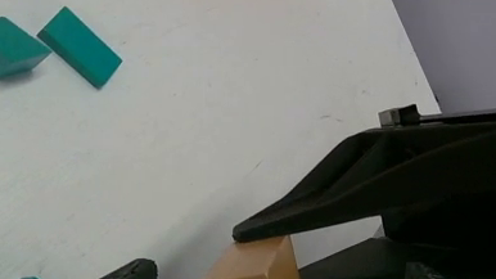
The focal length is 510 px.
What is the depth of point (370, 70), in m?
0.60
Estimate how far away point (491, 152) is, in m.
0.17
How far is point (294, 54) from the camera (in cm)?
50.9
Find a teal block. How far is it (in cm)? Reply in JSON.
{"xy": [67, 36], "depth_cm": 32.9}
